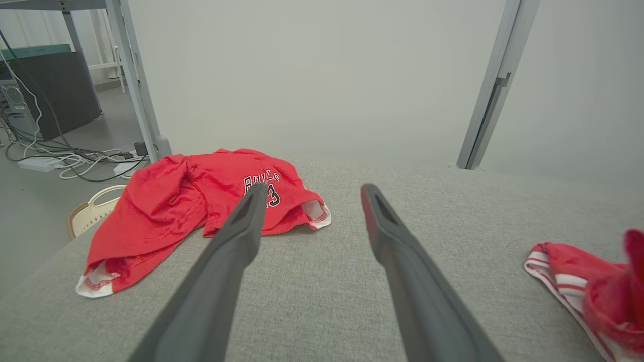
| closer: pixel (590,81) or pixel (574,292) | Pixel (574,292). |
| closer to viewer pixel (405,104) vs pixel (65,109) | Pixel (405,104). |
| pixel (278,307)/pixel (322,56) closer to camera | Pixel (278,307). |
| depth reading for pixel (160,296) | 20.4 cm. |
| pixel (590,81) ↔ pixel (65,109) distance | 241.5 cm. |
